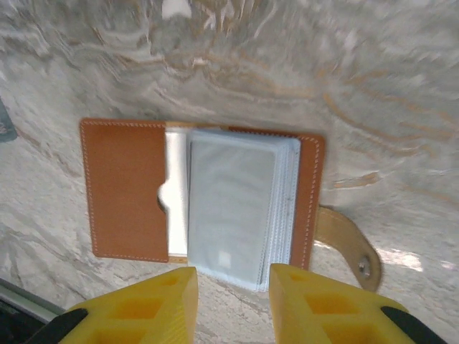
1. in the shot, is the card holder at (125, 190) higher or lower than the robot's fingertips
higher
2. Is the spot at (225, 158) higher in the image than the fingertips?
yes
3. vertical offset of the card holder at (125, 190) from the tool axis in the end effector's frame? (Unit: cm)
down 2.1
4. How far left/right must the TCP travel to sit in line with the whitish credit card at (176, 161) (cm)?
left 3.6
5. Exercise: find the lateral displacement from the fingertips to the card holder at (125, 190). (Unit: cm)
left 7.3
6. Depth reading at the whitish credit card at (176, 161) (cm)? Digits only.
18.3
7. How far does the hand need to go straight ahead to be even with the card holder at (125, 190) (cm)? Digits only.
10.0
